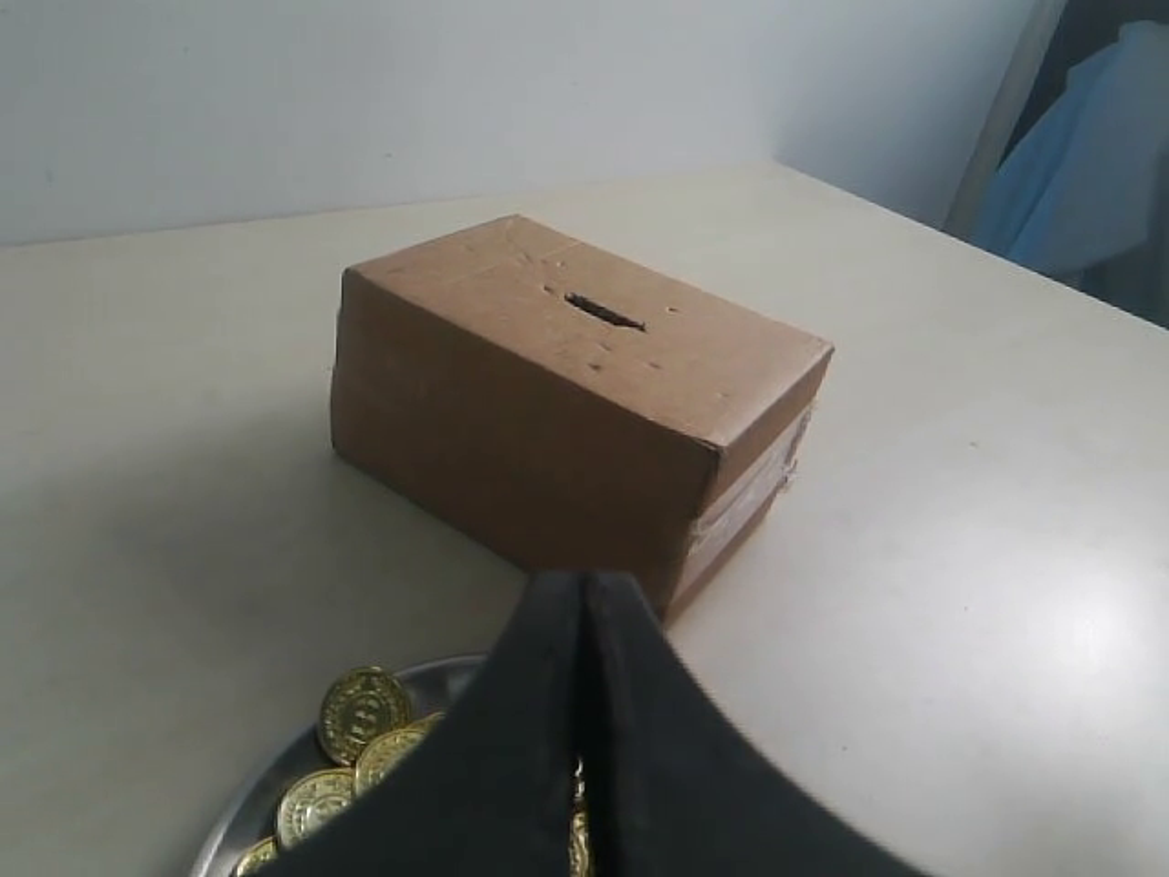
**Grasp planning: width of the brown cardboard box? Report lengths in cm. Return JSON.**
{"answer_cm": 22.4}

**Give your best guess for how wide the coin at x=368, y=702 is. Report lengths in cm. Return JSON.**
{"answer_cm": 2.3}

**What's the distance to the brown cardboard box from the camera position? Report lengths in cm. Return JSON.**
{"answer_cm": 35.8}

